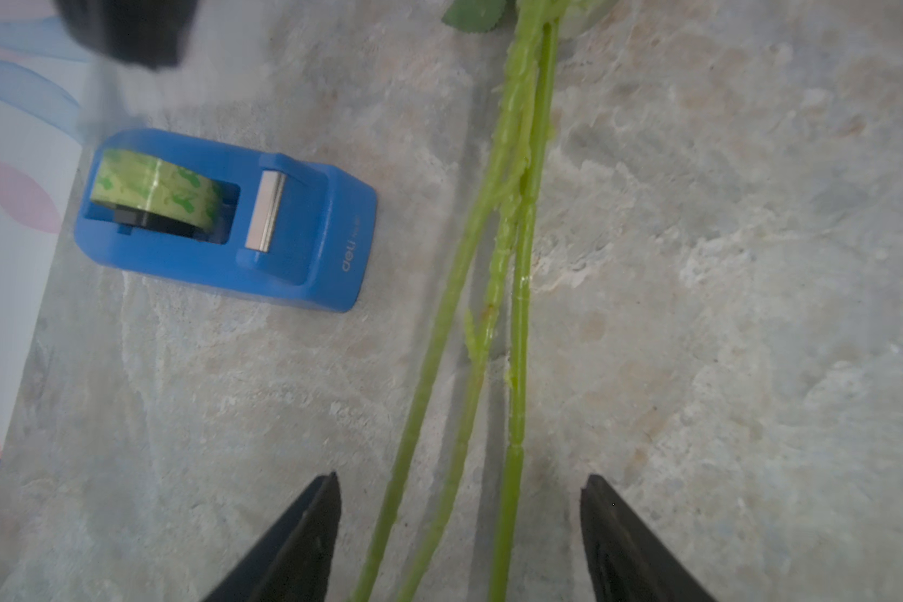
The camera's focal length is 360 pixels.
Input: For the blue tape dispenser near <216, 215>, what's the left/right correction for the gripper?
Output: It's 9.4 cm left.
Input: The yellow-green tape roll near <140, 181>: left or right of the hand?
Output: Left, judging by the image.
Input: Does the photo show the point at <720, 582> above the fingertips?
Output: No.
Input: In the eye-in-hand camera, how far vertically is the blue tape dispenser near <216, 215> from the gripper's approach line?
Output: Roughly 4.7 cm up.
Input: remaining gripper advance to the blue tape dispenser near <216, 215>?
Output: Around 7.4 cm forward.
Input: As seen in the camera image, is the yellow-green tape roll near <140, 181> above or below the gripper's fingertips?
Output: The yellow-green tape roll near <140, 181> appears above the gripper's fingertips in the camera image.
